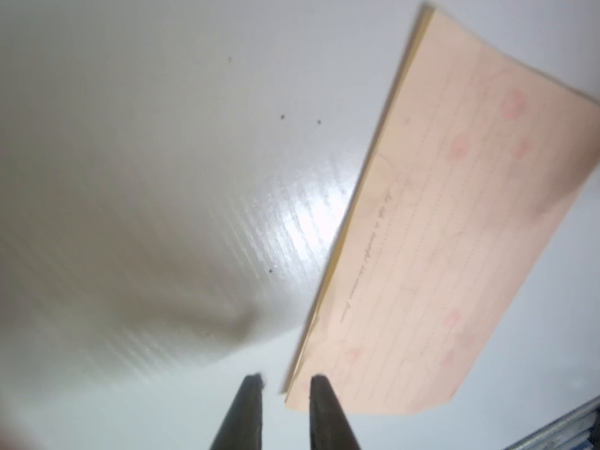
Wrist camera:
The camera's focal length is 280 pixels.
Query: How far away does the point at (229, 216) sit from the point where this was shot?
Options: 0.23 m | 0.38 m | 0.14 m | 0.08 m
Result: 0.08 m
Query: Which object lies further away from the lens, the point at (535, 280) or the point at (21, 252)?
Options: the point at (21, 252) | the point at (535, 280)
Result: the point at (535, 280)
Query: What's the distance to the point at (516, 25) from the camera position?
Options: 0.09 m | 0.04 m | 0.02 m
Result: 0.09 m
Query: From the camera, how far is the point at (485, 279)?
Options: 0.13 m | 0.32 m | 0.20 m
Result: 0.13 m
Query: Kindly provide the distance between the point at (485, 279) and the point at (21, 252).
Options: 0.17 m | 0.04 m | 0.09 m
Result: 0.17 m
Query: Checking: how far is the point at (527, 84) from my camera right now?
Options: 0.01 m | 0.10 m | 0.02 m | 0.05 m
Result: 0.10 m
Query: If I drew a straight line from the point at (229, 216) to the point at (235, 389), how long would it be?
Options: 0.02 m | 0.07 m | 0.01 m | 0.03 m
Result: 0.07 m
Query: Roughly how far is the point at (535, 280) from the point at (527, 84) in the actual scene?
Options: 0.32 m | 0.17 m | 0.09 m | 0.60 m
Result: 0.09 m
